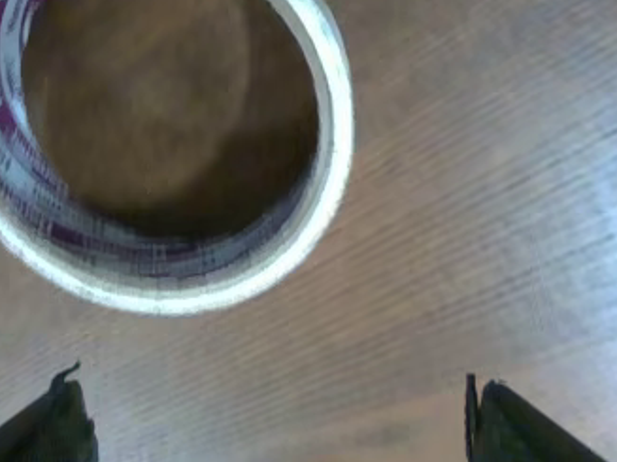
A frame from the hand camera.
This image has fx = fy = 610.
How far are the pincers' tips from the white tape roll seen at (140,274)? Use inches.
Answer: Around 2.6 in, I'd say.
